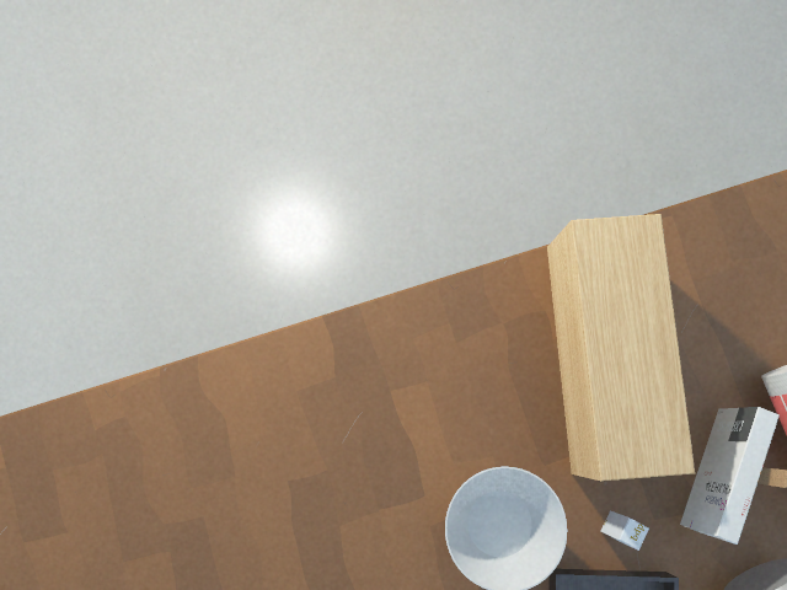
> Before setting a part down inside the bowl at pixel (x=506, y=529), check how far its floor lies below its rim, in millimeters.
32 mm
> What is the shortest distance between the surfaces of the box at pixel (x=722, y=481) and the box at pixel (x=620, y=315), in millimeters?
32 mm
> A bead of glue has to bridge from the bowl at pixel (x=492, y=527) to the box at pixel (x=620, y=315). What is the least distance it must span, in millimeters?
24 mm
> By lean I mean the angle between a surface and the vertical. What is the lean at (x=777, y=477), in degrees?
0 deg
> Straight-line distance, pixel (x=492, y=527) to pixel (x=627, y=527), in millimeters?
98 mm
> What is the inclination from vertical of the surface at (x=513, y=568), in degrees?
31 deg
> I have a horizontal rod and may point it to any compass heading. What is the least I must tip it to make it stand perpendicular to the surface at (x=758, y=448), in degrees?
90 deg
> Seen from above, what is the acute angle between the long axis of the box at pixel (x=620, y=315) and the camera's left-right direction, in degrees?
86 deg
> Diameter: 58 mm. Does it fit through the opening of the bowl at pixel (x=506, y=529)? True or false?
True
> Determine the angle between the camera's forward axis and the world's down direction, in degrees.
9 deg
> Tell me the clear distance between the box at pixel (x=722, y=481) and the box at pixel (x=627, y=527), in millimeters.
39 mm
